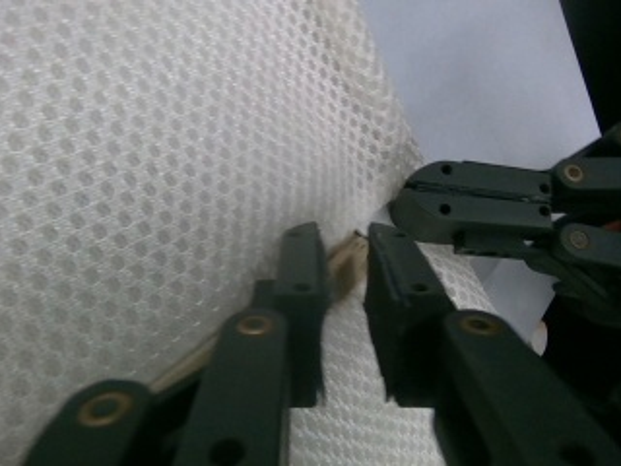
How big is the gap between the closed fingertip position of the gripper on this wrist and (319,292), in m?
0.038

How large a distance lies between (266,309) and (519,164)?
0.179 meters

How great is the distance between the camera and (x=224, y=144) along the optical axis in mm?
110

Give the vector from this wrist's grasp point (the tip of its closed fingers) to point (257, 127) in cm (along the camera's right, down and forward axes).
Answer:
(-2.2, -3.7, 0.2)

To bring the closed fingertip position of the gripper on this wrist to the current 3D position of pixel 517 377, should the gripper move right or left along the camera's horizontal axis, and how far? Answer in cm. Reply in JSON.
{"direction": "right", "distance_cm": 2.1}

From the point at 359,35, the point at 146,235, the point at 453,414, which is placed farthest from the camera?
the point at 359,35

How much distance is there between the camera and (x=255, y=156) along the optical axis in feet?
0.375

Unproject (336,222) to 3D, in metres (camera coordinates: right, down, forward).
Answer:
(0.007, -0.003, 0.114)

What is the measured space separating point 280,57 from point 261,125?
23mm

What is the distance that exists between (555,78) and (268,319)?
0.252 metres

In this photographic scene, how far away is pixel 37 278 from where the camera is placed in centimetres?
8.2

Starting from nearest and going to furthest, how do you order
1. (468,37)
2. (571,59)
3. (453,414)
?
(453,414)
(468,37)
(571,59)

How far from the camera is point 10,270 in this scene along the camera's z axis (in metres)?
0.079

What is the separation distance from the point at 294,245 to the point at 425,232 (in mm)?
54

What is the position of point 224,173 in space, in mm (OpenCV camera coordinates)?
(-22, -15, 109)

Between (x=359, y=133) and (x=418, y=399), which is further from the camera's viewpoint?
(x=359, y=133)

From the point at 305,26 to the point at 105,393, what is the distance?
0.372ft

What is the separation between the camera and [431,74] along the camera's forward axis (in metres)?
0.174

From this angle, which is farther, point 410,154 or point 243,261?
point 410,154

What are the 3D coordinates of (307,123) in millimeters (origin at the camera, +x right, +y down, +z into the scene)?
(-1, -33, 125)

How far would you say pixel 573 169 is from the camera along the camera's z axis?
0.399ft

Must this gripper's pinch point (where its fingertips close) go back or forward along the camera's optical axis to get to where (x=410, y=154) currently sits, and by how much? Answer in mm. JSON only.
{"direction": "forward", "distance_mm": 30}

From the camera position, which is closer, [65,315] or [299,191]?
[65,315]

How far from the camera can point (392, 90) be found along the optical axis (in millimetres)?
139

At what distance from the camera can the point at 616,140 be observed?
0.123 meters

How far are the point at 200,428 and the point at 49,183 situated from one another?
0.204ft

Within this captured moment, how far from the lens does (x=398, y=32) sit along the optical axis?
162mm
